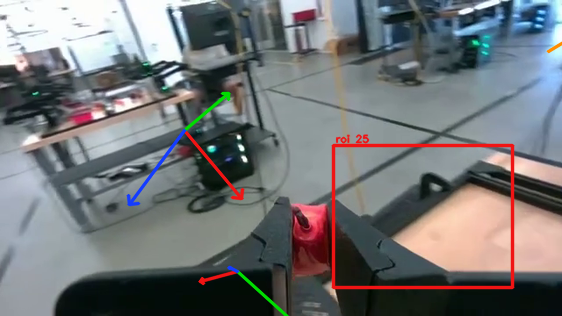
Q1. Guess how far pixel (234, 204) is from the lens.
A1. 2.3 meters

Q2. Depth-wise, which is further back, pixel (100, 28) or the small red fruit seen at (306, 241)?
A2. pixel (100, 28)

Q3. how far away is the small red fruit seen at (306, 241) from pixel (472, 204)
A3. 0.7 meters

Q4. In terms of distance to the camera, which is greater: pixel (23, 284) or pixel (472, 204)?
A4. pixel (23, 284)

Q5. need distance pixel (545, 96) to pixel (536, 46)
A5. 2.2 meters

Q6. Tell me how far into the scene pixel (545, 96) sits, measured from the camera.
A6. 3.0 meters

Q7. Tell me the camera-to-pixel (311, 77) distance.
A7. 5.3 meters

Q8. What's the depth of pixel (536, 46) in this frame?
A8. 4.5 meters

